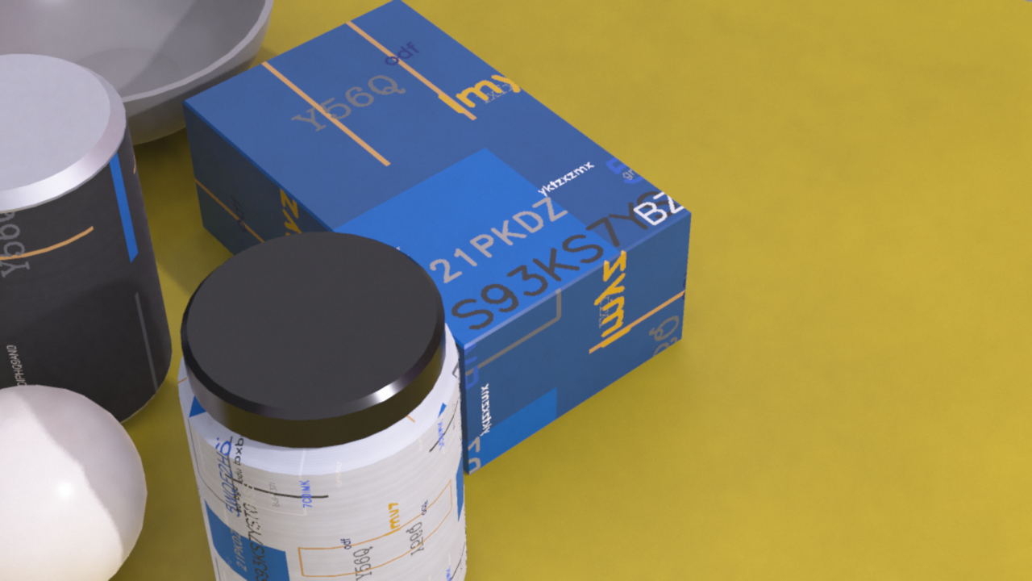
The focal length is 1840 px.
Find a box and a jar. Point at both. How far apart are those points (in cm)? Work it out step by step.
Box: pixel (460, 200), depth ≈ 60.2 cm
Jar: pixel (325, 415), depth ≈ 46.7 cm
Difference across the image ≈ 6.8 cm
Depth difference = 60.2 - 46.7 = 13.5 cm
Distance = √(difference across the image² + depth difference²) = √(6.8² + 13.5²) = 15.1 cm
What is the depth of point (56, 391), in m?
0.544
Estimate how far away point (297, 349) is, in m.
0.482
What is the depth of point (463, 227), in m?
0.593
